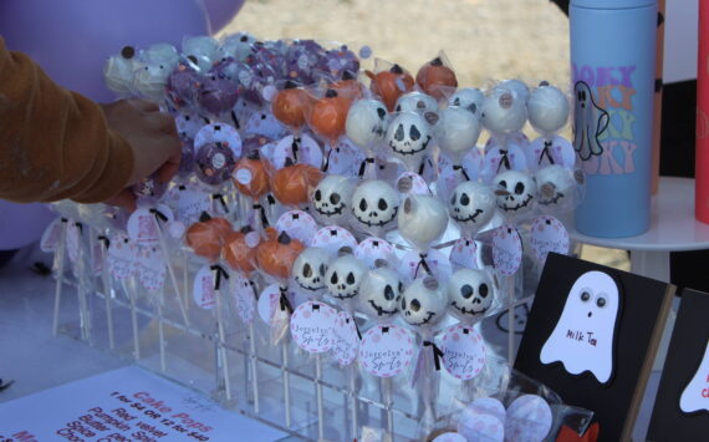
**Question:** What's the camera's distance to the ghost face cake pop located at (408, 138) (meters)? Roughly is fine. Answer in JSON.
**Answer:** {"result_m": 1.3}

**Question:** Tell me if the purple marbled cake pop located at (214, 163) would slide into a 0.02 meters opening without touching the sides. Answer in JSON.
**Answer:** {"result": false}

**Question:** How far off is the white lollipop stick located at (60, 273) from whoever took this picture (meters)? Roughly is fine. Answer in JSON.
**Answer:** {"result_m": 1.6}

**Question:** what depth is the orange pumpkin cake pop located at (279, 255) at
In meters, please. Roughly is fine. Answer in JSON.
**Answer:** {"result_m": 1.3}

